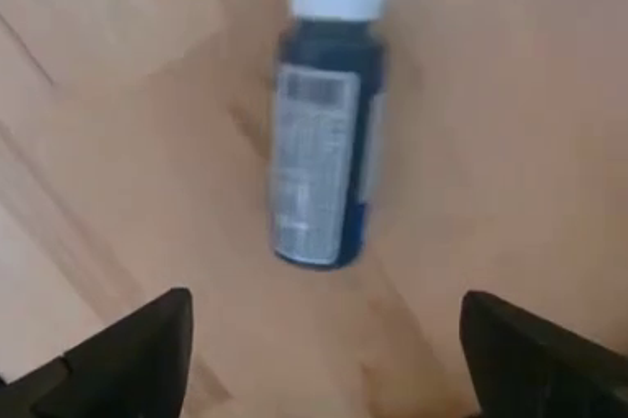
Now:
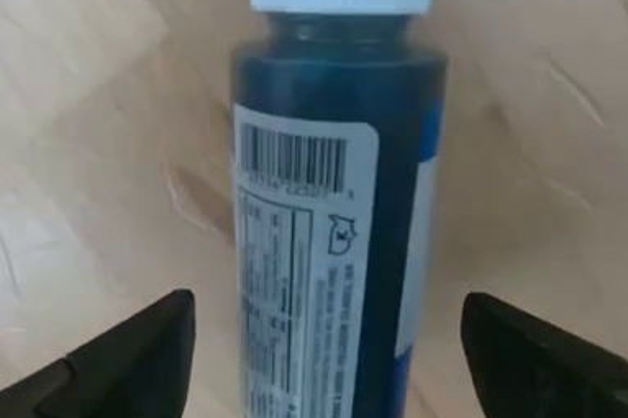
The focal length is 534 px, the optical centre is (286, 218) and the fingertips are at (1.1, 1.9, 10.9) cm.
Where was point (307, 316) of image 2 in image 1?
[316, 176]
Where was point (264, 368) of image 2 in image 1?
[289, 210]
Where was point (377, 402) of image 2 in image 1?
[349, 230]
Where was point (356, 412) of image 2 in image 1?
[342, 238]
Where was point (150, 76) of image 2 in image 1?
[217, 48]
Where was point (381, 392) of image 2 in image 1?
[350, 225]
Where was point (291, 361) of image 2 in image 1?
[306, 203]
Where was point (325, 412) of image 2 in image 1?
[323, 234]
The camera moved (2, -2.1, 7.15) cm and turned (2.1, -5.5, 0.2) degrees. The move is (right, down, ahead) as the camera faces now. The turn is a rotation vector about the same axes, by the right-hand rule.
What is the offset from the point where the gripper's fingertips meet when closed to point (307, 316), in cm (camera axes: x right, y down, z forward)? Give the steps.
Match in image 1: (316, 176)
Lens distortion: small
With the camera's turn undone = (316, 176) rotated by (-2.1, 5.5, -0.2) degrees = (368, 195)
Parallax in y = 195 - 316 = -121 px
Pixels from centre = 195 - 218 = -23 px
Depth = (focal length * move down - pixels from centre * move ahead) / parallax = (534 * (-2.1) - (-23) * 7.15) / (-121) = (-1121.4 - (-164.45)) / (-121) = -956.95 / (-121) = 7.9 cm
Right of the camera = (x - centre x) * depth / focal length = (307 - 286) * 7.9 / 534 = 0.3 cm
Down from the camera = (y - centre y) * depth / focal length = (316 - 218) * 7.9 / 534 = 1.4 cm
From the fingertips = (right, down, depth) - fingertips = (0.3, 1.4, 7.9) - (1.1, 1.9, 10.9) = (-0.8, -0.5, -3.0) cm
Between the fingers? maybe
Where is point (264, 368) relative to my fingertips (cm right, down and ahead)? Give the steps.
Match in image 1: (289, 210)
Lens distortion: small
With the camera's turn undone = (289, 210) rotated by (-2.1, 5.5, -0.2) degrees = (340, 229)
Parallax in y = 229 - 368 = -139 px
Pixels from centre = 229 - 218 = 11 px
Depth = (focal length * move down - pixels from centre * move ahead) / parallax = (534 * (-2.1) - 11 * 7.15) / (-139) = (-1121.4 - 78.65) / (-139) = -1200.05 / (-139) = 8.6 cm
Right of the camera = (x - centre x) * depth / focal length = (264 - 286) * 8.6 / 534 = -0.4 cm
Down from the camera = (y - centre y) * depth / focal length = (368 - 218) * 8.6 / 534 = 2.4 cm
From the fingertips = (right, down, depth) - fingertips = (-0.4, 2.4, 8.6) - (1.1, 1.9, 10.9) = (-1.5, 0.5, -2.3) cm
Between the fingers? yes
